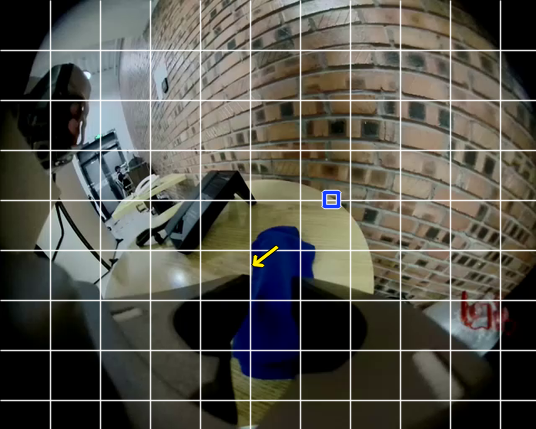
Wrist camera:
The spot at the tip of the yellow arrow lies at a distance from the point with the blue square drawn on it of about 24.6 cm.
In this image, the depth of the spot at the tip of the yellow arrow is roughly 15.0 cm.
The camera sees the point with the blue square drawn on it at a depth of 29.4 cm.
